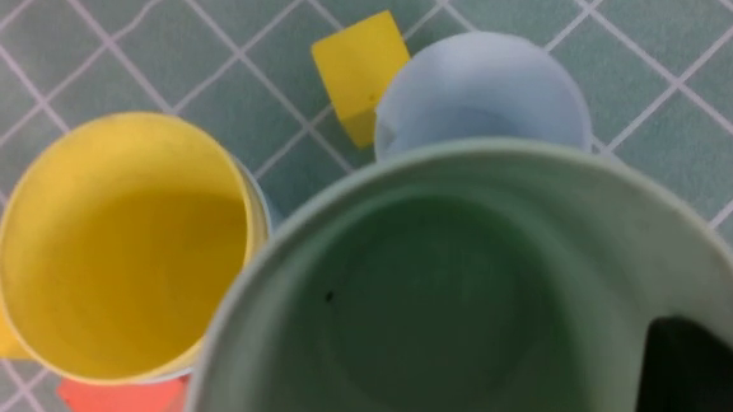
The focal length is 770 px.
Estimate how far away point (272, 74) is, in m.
0.355
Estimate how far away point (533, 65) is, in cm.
21.4
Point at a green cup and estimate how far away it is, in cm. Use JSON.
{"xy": [451, 312], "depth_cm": 18.2}
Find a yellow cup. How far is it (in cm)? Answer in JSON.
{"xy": [134, 220], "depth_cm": 27.4}
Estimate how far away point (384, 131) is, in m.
0.218
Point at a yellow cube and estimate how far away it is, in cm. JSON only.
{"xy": [358, 60], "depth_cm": 30.4}
